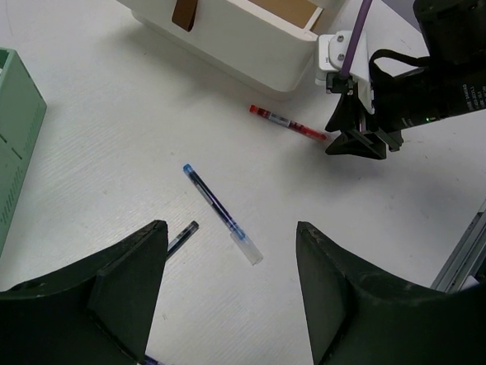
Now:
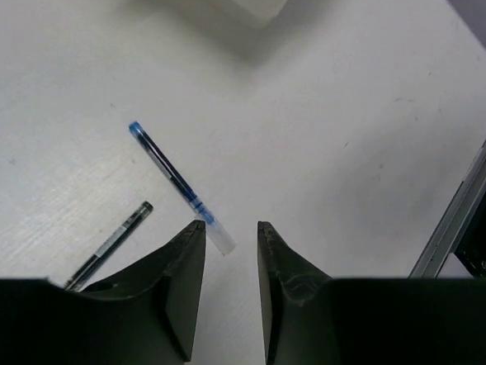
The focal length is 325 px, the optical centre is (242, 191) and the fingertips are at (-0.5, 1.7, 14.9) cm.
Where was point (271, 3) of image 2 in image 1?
[288, 82]
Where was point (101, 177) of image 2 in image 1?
[162, 203]
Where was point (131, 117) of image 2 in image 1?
[185, 161]
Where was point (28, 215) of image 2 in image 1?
[113, 228]
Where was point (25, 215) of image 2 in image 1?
[111, 228]
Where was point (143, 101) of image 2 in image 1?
[194, 150]
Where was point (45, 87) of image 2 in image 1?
[128, 143]
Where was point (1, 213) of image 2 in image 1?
[96, 226]
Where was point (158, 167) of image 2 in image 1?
[203, 197]
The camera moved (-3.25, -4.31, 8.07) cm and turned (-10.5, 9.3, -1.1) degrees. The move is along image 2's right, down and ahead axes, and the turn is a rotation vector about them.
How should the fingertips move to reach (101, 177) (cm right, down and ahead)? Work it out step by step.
Same point in image 1: (162, 203)
Lens distortion: small
Corrected for the turn = (162, 203) rotated by (10.5, -9.3, 1.1) degrees = (102, 140)
Disparity in y = 140 - 177 = -37 px
Pixels from centre = 140 - 191 = -51 px
Depth = (focal length * move down - pixels from centre * move ahead) / disparity = (325 * (-4.31) - (-51) * 8.07) / (-37) = (-1400.75 - (-411.57)) / (-37) = -989.18 / (-37) = 26.7 cm
Right of the camera = (x - centre x) * depth / focal length = (101 - 242) * 26.7 / 325 = -11.6 cm
Down from the camera = (y - centre y) * depth / focal length = (177 - 191) * 26.7 / 325 = -1.2 cm
Offset = (right, down, depth) - fingertips = (-11.6, -1.2, 26.7) - (-0.5, 1.7, 14.9) = (-11.1, -2.9, 11.8) cm
Between the fingers? no
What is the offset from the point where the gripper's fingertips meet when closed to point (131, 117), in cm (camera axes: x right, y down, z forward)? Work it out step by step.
Same point in image 1: (185, 161)
Lens distortion: small
Corrected for the turn = (185, 161) rotated by (10.5, -9.3, 1.1) degrees = (126, 95)
Disparity in y = 95 - 117 = -22 px
Pixels from centre = 95 - 191 = -96 px
Depth = (focal length * move down - pixels from centre * move ahead) / disparity = (325 * (-4.31) - (-96) * 8.07) / (-22) = (-1400.75 - (-774.72)) / (-22) = -626.03 / (-22) = 28.5 cm
Right of the camera = (x - centre x) * depth / focal length = (131 - 242) * 28.5 / 325 = -9.7 cm
Down from the camera = (y - centre y) * depth / focal length = (117 - 191) * 28.5 / 325 = -6.5 cm
Offset = (right, down, depth) - fingertips = (-9.7, -6.5, 28.5) - (-0.5, 1.7, 14.9) = (-9.2, -8.2, 13.6) cm
Between the fingers? no
